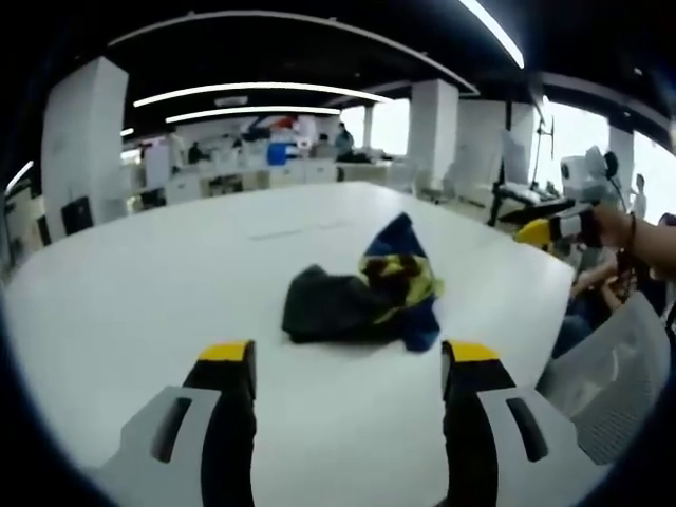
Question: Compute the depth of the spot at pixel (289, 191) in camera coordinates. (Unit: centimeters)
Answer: About 99.1cm from the camera.

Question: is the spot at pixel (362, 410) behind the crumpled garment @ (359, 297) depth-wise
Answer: No.

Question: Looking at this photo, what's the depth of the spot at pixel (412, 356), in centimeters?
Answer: It's 22.9cm away.

